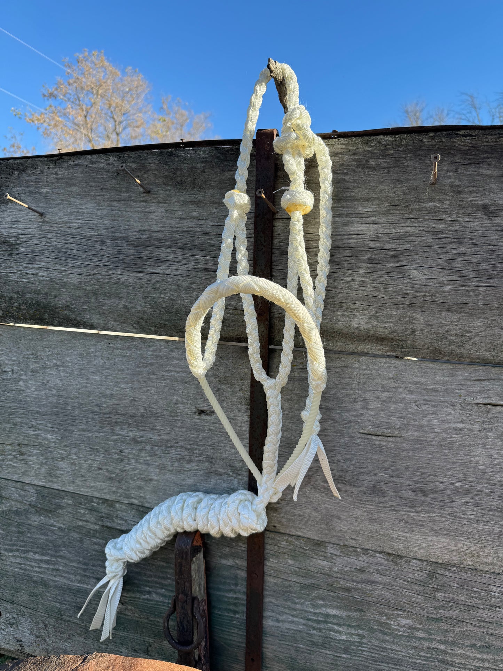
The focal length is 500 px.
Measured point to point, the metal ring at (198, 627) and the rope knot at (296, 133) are 0.724 m apart.
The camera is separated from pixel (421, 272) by 0.726 m.
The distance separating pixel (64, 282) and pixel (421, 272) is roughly 0.601 m.
